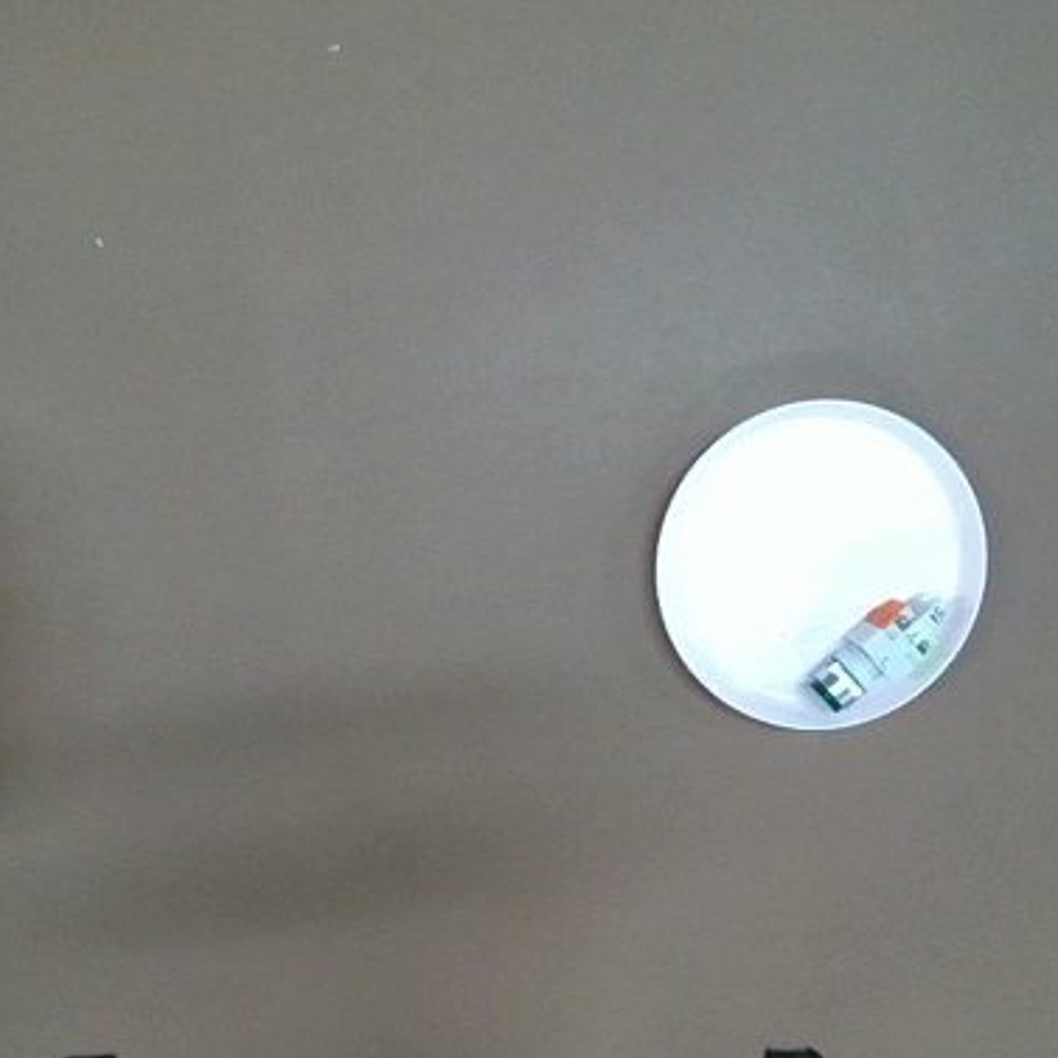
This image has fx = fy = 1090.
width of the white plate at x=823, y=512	18.4 cm
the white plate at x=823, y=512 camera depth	61.3 cm
